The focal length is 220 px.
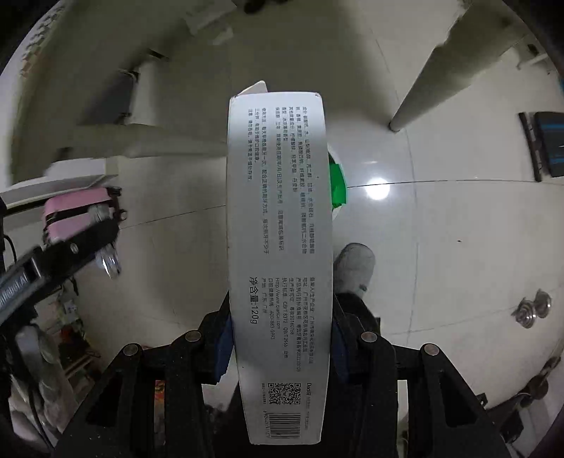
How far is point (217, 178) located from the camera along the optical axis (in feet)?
2.505

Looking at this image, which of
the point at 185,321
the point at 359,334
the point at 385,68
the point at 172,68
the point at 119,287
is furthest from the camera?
the point at 119,287

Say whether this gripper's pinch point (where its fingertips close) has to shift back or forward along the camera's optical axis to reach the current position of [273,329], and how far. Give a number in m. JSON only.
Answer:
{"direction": "back", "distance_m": 0.031}

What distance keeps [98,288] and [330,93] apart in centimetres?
200.3

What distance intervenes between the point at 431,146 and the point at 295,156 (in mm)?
706

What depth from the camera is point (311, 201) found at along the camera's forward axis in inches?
3.81

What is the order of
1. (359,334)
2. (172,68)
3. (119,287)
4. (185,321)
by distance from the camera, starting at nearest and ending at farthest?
(359,334) → (172,68) → (185,321) → (119,287)

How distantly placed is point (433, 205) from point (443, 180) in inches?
3.76

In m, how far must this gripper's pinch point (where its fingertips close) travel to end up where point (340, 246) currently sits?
0.614

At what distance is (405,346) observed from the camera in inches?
28.91

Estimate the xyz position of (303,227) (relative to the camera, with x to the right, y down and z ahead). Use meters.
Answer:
(0.010, -0.005, 0.097)

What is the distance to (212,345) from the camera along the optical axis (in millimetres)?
78

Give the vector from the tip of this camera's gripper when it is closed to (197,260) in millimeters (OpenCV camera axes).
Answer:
(-353, 52, 752)

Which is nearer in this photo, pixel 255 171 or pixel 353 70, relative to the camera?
pixel 255 171

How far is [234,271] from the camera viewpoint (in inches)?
3.87

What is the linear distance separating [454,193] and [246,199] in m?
0.768

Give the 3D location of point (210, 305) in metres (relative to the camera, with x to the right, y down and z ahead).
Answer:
(-0.319, 0.300, 0.929)

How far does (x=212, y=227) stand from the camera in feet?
2.688

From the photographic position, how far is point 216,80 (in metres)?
0.665

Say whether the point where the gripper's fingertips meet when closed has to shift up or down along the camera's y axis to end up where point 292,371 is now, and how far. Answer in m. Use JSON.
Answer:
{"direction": "down", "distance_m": 0.032}

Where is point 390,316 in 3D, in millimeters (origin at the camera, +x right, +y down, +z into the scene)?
(425, 297, 721)

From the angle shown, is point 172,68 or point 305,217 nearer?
point 305,217

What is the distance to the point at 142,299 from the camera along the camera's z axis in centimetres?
108.7

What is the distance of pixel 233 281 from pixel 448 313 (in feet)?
3.077

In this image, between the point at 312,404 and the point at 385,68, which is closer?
the point at 312,404

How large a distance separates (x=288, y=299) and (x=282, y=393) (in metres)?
0.059

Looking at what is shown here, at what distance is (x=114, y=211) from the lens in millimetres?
933
